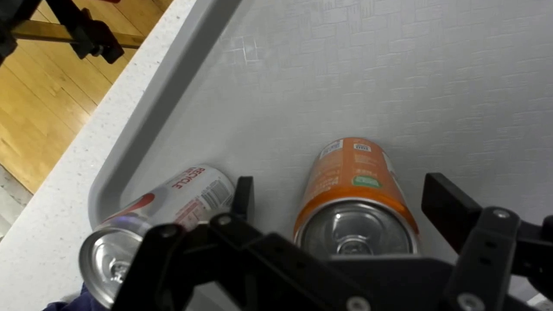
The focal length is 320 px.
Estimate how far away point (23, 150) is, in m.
1.41
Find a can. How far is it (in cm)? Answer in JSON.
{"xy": [189, 198], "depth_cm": 20.2}
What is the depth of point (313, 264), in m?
0.08
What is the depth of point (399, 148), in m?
0.22
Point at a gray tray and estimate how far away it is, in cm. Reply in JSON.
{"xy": [417, 74], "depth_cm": 20.8}
